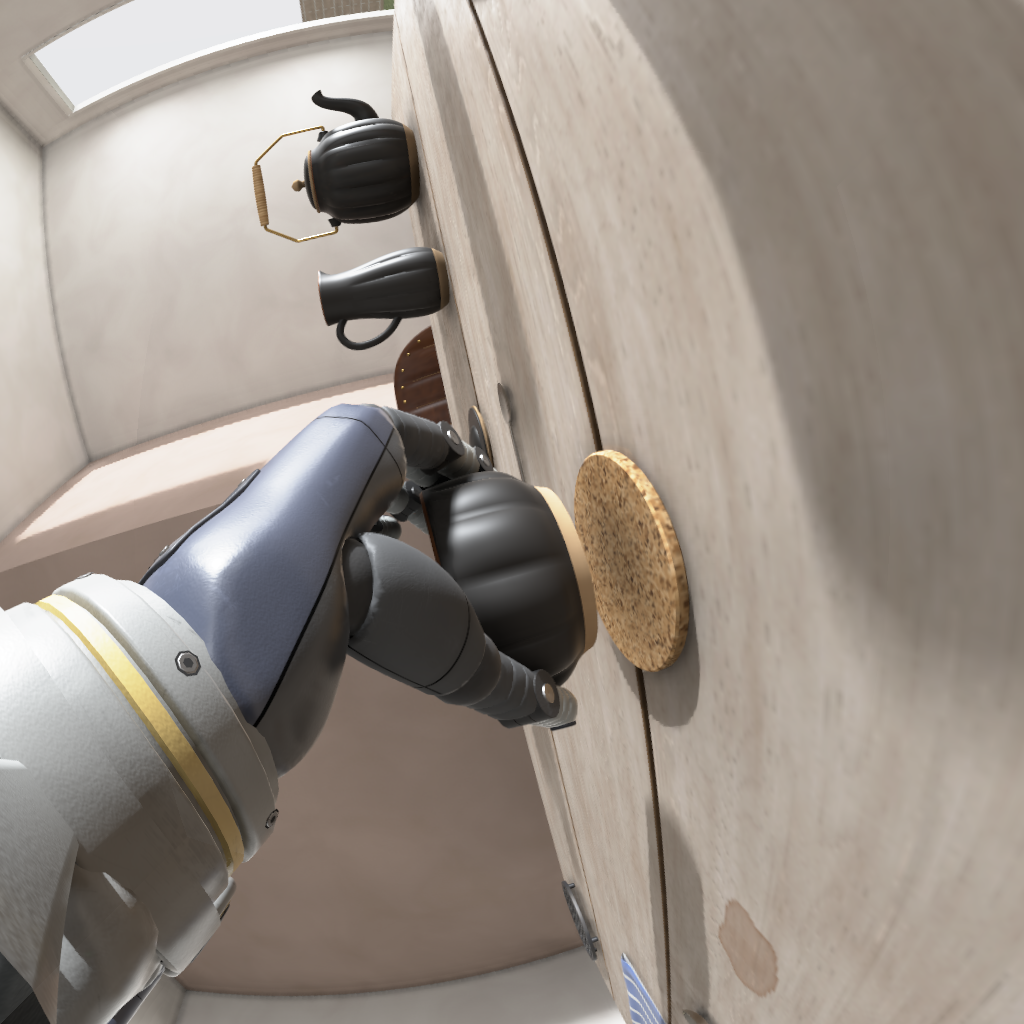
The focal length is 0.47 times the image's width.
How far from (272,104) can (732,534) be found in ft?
9.558

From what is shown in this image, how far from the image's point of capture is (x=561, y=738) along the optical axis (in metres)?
0.468

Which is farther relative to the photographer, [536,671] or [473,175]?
[473,175]

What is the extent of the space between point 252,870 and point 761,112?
6.670ft

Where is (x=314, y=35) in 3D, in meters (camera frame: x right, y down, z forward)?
(-1.041, -2.511, 1.480)

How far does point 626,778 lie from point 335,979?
227.2 cm

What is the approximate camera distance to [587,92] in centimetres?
12.5

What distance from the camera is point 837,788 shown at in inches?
3.66

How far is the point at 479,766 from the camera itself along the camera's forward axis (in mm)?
1355

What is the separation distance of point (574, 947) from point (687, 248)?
2.433 metres

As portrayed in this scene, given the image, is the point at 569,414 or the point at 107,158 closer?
the point at 569,414

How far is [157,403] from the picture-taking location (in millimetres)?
2058

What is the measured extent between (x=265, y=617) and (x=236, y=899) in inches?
82.47

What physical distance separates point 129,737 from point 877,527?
0.128m

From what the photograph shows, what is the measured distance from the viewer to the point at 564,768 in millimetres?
494

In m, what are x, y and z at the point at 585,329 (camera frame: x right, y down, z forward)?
(0.031, -0.077, 0.192)

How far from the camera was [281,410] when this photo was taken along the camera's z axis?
2.042 metres

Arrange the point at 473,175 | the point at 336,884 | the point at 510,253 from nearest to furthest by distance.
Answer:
the point at 510,253 < the point at 473,175 < the point at 336,884

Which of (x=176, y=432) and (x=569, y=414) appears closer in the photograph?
(x=569, y=414)

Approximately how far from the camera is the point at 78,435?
1.923 metres

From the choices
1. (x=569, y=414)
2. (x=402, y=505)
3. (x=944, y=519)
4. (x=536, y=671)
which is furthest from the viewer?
(x=569, y=414)

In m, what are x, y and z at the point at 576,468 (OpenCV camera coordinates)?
(0.033, -0.023, 0.247)

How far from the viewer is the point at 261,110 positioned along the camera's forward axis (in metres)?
1.633
